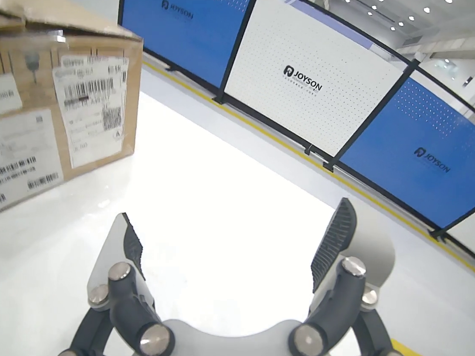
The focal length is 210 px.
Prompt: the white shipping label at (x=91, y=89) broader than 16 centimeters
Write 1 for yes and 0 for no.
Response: 0

